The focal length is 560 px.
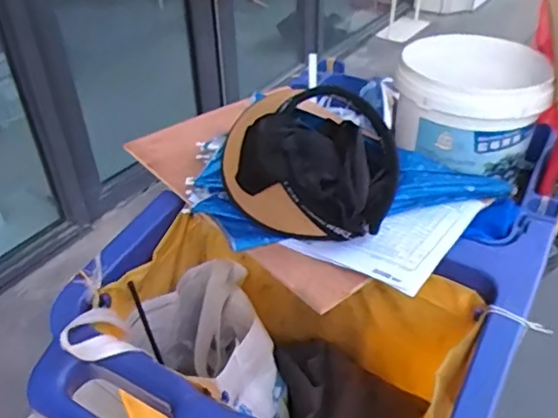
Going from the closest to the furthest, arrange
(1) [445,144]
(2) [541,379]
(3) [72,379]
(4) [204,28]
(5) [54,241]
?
1. (3) [72,379]
2. (1) [445,144]
3. (2) [541,379]
4. (5) [54,241]
5. (4) [204,28]

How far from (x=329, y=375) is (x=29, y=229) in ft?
4.83

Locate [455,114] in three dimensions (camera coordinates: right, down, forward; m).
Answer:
(0.221, -0.119, 0.708)

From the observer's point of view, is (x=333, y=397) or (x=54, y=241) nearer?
(x=333, y=397)

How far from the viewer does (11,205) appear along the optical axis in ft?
6.01

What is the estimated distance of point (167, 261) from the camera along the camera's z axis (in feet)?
2.35

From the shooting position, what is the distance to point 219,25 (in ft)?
7.20

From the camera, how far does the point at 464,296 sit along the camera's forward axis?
61.2 centimetres

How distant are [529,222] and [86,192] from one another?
1.63m

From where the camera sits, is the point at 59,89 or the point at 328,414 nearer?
the point at 328,414

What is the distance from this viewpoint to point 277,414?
74.4 centimetres

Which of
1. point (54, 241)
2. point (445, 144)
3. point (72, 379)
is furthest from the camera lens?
point (54, 241)

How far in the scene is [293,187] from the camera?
58.1cm

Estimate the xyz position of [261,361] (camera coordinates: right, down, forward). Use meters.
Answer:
(-0.021, 0.192, 0.703)

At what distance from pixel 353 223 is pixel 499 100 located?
274mm

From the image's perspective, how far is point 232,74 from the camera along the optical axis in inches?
92.42

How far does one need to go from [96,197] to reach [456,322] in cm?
160.9

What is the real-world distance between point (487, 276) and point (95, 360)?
414 mm

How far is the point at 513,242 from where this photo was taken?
25.26 inches

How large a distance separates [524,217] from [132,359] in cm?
47.4

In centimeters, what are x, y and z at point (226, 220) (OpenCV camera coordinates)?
(-6.0, 1.3, 63.8)

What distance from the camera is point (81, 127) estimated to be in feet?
6.27

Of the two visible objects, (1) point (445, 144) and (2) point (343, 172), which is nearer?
(2) point (343, 172)
